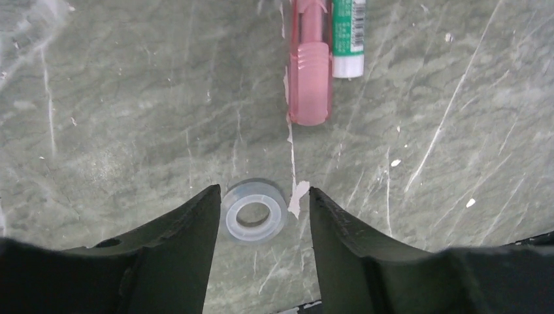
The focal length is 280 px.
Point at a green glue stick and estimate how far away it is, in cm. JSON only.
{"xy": [349, 37], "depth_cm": 15.6}
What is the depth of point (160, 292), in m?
0.070
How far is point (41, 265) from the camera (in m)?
0.038
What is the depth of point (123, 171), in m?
0.175
